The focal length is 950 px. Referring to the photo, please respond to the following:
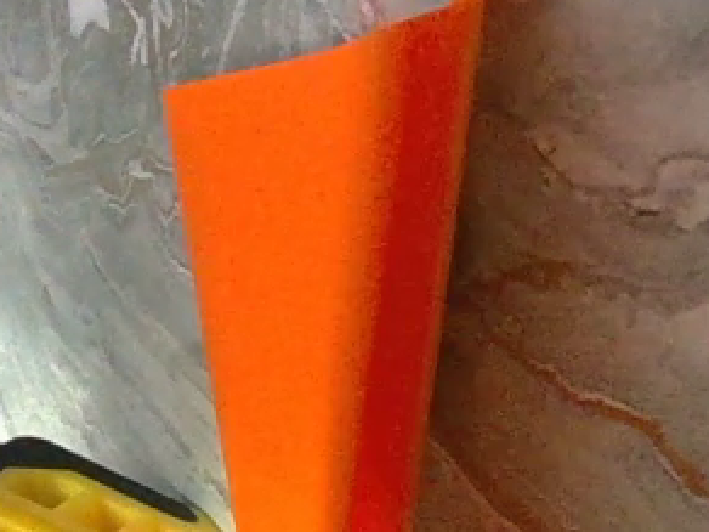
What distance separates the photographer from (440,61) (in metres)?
0.091

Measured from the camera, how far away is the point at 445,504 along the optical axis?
108mm

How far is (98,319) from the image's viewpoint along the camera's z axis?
0.204m

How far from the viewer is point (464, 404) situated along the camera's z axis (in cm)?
10.3

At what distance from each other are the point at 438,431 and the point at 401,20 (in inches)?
1.77

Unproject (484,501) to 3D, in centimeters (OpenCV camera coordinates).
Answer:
(1.4, 2.5, 10.2)

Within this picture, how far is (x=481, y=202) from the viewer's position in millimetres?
95

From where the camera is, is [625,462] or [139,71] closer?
[625,462]

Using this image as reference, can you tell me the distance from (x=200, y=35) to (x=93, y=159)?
58mm

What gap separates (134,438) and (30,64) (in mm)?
89

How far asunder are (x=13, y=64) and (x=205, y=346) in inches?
4.35

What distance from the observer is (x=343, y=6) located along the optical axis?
0.110m

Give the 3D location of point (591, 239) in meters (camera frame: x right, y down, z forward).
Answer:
(0.021, -0.002, 0.084)

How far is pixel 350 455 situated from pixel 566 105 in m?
0.044

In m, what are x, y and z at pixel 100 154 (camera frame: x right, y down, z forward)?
(-0.050, -0.022, 0.185)

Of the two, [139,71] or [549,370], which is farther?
[139,71]

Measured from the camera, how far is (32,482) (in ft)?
0.524

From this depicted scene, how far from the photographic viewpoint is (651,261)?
7.9 centimetres

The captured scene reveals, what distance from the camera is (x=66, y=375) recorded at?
23.2cm

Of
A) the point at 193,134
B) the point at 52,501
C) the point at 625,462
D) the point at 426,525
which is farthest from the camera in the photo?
the point at 52,501

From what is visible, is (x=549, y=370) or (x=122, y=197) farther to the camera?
(x=122, y=197)

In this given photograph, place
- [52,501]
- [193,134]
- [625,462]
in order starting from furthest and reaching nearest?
1. [52,501]
2. [193,134]
3. [625,462]

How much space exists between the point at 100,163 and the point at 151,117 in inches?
1.17
